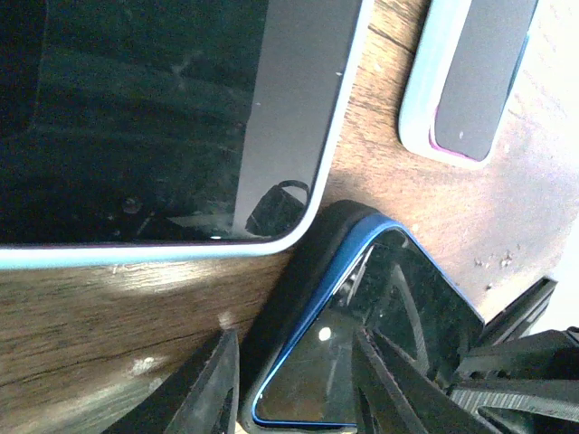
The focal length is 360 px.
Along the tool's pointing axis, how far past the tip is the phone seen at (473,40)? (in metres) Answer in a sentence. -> Along the tool axis, the phone seen at (473,40) sits beyond the tool tip by 0.061 m.
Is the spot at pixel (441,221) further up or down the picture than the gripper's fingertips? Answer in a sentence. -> The spot at pixel (441,221) is further up in the picture.
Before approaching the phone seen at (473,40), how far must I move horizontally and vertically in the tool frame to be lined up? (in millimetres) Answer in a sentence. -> In the gripper's own frame, pointing the fingers straight at the phone seen at (473,40) calls for a shift of 60 mm to the right and 77 mm up.
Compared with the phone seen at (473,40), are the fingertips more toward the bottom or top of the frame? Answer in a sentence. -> The fingertips are nearer the bottom of the frame than the phone seen at (473,40).
